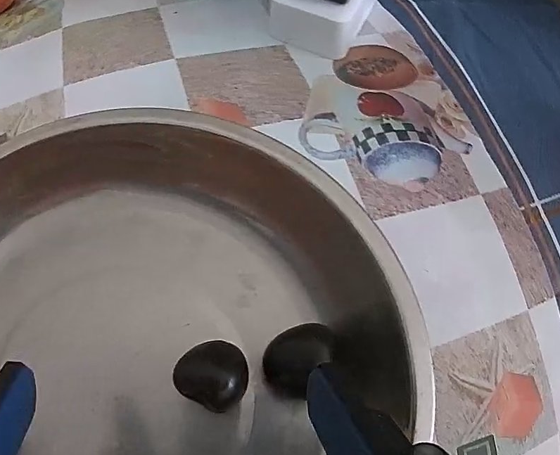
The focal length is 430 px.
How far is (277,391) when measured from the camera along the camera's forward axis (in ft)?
0.521

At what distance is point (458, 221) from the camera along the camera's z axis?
0.200m

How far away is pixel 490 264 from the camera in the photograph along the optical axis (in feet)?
0.627

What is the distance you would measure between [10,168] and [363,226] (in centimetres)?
15.0

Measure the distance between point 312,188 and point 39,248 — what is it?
4.84 inches

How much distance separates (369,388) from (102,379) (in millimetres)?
105

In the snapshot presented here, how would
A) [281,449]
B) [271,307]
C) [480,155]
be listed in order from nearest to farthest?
[281,449]
[271,307]
[480,155]

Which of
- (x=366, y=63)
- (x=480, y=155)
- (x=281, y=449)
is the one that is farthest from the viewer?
(x=366, y=63)

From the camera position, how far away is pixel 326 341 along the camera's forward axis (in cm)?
14.9

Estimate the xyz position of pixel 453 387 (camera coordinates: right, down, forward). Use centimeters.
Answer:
(7.7, 6.4, 16.5)

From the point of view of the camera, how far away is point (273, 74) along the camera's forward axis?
231 millimetres

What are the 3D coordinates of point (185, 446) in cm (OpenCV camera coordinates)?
(-3.3, 8.4, 14.7)

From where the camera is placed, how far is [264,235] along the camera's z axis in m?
0.180

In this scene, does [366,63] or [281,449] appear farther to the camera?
[366,63]

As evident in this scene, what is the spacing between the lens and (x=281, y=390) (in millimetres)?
157

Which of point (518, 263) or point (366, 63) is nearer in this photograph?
point (518, 263)

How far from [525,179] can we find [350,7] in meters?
0.135

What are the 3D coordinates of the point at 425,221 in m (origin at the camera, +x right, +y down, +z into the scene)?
(0.070, -0.003, 0.198)

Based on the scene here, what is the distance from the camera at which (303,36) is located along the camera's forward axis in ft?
0.773

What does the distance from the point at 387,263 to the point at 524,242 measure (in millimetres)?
101

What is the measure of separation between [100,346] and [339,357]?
3.76 inches

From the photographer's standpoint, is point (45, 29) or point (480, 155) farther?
point (45, 29)

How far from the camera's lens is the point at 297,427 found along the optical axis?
0.153m
